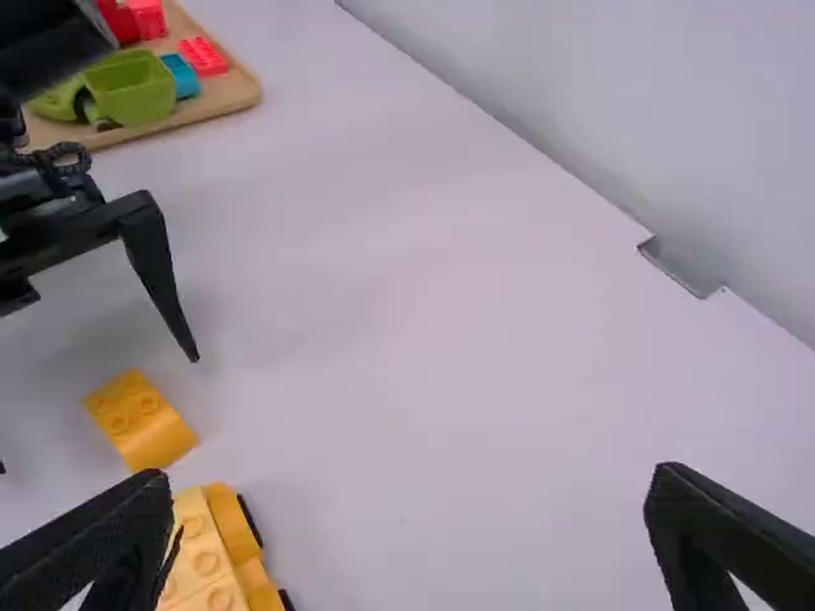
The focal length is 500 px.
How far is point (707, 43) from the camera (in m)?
0.348
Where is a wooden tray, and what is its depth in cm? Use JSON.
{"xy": [231, 92], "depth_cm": 49.5}
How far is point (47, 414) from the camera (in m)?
0.271
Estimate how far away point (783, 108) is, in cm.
32.6
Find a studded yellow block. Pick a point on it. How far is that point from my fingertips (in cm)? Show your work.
Where the fingertips would meet: at (412, 494), depth ≈ 9.5 cm
Studded yellow block: at (143, 425), depth ≈ 25.0 cm
Ahead = object depth - fingertip depth = 25.0 - 9.5 = 15.5 cm
Right of the fingertips ≈ -13.5 cm
Down from the fingertips ≈ 2.3 cm
Total distance = sqrt(ahead^2 + right^2 + down^2) = sqrt(15.5^2 + (-13.5)^2 + 2.3^2) = 20.7 cm
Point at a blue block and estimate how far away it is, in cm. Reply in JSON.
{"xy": [187, 85], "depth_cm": 47.1}
